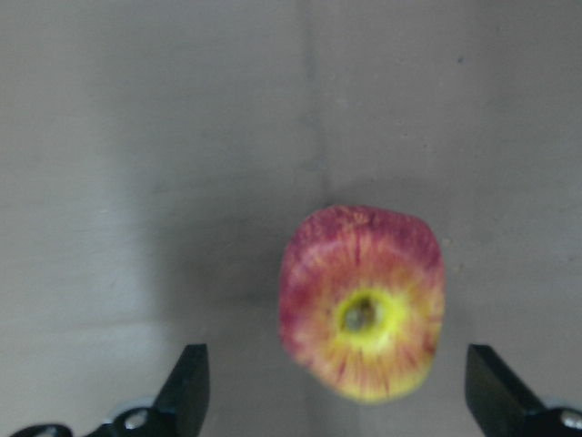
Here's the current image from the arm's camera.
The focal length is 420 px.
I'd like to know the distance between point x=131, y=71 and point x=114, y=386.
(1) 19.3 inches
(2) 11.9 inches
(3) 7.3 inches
(3)
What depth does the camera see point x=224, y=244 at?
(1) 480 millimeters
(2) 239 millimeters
(2)
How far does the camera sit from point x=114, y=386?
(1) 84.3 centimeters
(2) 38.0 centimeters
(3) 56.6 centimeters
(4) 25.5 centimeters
(4)
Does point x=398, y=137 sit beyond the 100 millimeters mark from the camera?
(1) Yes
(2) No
(1)
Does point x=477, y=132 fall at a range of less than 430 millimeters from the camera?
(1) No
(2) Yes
(2)
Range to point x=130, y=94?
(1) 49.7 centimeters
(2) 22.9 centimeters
(2)
